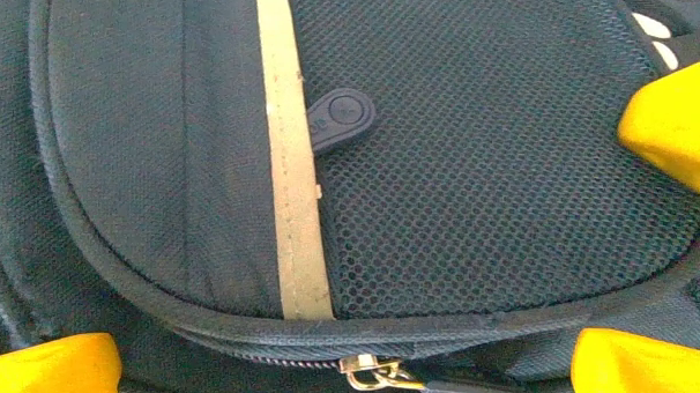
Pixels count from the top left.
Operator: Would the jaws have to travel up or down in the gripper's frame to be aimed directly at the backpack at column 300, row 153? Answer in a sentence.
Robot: To aim directly at the backpack at column 300, row 153, the end effector must shift, in its own frame, up.
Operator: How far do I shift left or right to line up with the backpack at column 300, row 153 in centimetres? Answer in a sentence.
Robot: The lateral shift required before the jaws line up with the backpack is 0.9 cm left.
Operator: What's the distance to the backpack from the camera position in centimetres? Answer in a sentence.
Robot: The distance from the camera to the backpack comes out to 10.9 cm.
